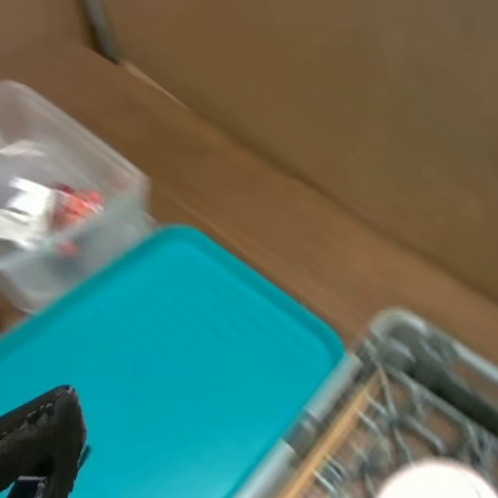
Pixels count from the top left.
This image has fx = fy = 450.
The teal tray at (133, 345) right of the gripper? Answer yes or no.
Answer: No
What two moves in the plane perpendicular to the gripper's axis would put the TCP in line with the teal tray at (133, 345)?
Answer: Left: 7.1 in, then down: 9.2 in
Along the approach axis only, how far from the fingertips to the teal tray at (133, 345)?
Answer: Roughly 13.1 in
